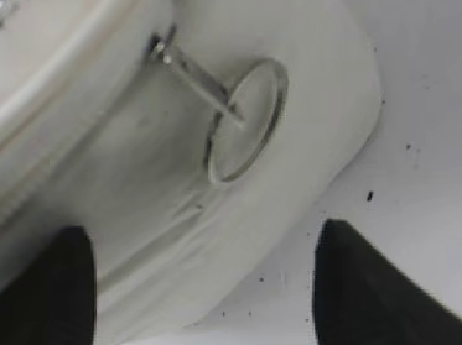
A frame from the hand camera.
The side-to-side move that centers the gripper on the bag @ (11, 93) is 2.7 cm left.
